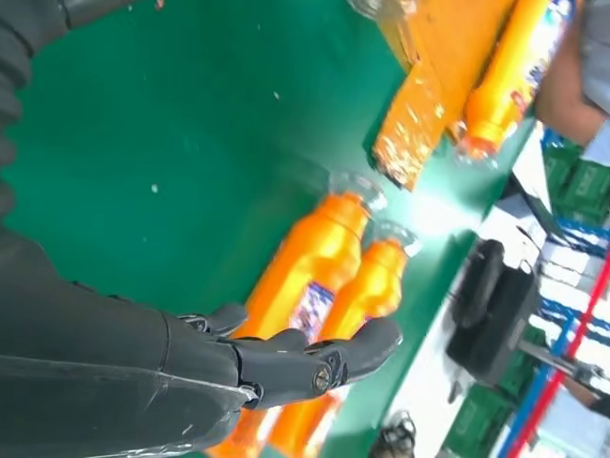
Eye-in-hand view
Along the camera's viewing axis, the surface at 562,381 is 80.1 inches out.
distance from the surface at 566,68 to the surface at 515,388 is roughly 75.2 inches
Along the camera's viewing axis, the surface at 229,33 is 12.2 inches out.
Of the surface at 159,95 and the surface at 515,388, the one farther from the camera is the surface at 515,388.
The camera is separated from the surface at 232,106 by 13.0 inches.
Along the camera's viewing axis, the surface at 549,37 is 22.2 inches out.
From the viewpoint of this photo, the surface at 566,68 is 29.0 inches away.
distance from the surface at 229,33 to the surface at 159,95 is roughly 2.9 inches
